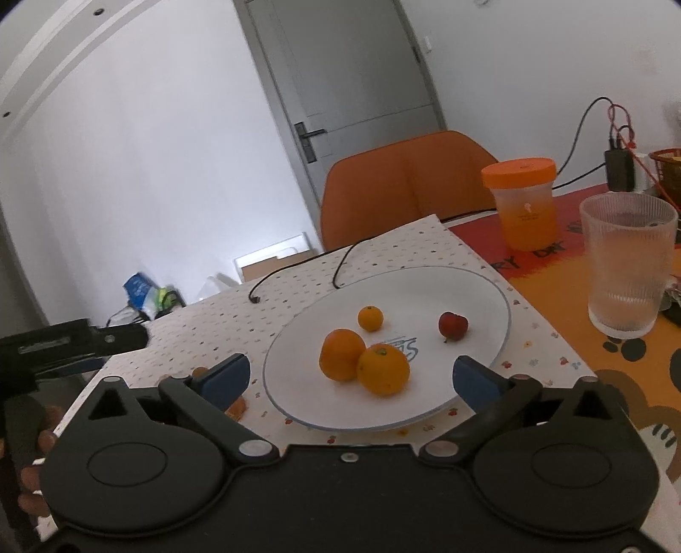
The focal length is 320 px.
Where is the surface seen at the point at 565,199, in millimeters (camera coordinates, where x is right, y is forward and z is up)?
(395, 473, 151)

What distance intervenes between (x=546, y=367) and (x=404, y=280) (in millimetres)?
173

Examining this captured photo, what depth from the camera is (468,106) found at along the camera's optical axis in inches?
48.09

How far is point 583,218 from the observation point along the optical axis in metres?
0.18

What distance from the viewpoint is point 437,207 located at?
2.419 ft

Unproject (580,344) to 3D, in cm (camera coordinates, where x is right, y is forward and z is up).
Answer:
(18.3, 20.1, -5.0)

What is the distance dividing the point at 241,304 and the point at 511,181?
443 mm

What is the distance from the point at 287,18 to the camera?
50.42 inches

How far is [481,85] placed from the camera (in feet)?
3.35

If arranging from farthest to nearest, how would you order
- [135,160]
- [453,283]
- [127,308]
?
[127,308] → [135,160] → [453,283]

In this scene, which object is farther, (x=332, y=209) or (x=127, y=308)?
(x=127, y=308)

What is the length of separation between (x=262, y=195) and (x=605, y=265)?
1.72 m

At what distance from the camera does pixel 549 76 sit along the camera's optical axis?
62.9cm

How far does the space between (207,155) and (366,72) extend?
99.1 centimetres

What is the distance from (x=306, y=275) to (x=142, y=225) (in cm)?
174.4

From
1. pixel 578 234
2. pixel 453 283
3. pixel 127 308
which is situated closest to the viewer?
pixel 453 283

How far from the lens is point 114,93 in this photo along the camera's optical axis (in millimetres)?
1337

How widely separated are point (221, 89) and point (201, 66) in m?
0.22

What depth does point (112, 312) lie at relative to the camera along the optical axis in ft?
6.23

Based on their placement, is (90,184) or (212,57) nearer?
(212,57)

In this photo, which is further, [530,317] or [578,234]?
[578,234]

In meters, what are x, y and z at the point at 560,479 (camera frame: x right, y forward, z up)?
(0.038, 0.040, -0.036)

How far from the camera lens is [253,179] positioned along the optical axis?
165.2 cm
